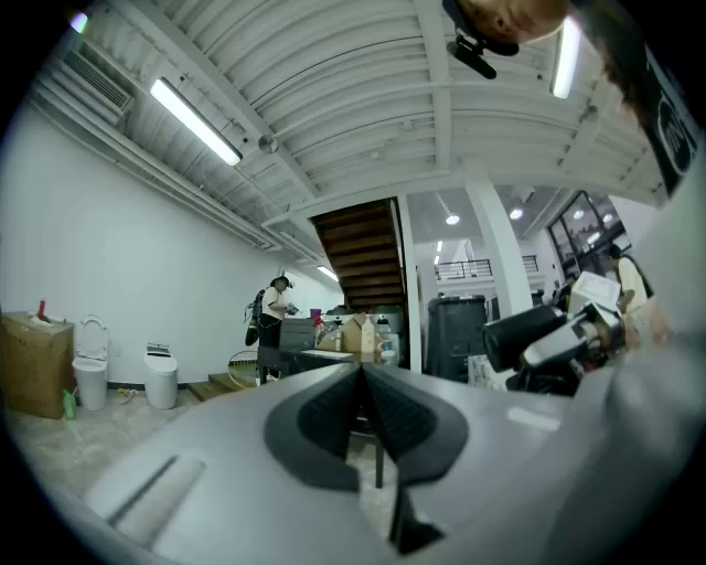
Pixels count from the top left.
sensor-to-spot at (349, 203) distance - 2.2m
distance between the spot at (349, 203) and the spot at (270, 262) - 2.3m
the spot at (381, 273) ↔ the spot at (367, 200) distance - 1.5m
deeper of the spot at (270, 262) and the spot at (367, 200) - The spot at (270, 262)
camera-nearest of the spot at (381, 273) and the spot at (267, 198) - The spot at (267, 198)
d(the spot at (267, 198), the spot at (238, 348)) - 2.6m
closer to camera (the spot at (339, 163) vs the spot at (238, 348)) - The spot at (339, 163)
